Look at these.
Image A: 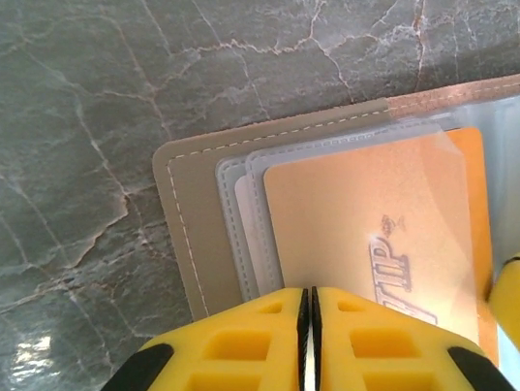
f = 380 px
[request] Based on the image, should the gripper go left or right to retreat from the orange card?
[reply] left
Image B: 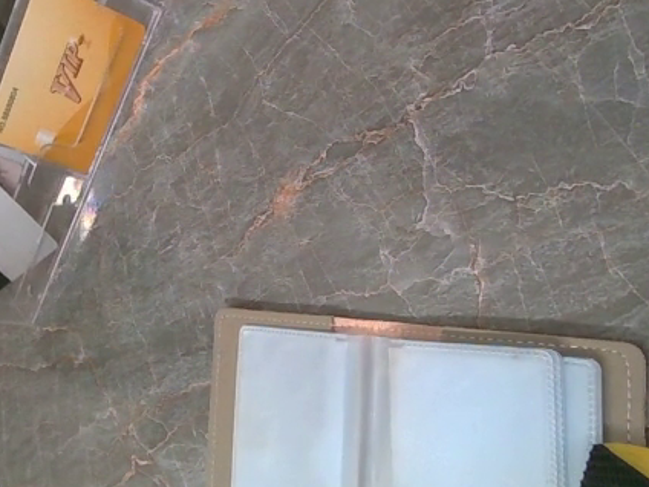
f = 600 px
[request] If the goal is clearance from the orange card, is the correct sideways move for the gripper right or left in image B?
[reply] right
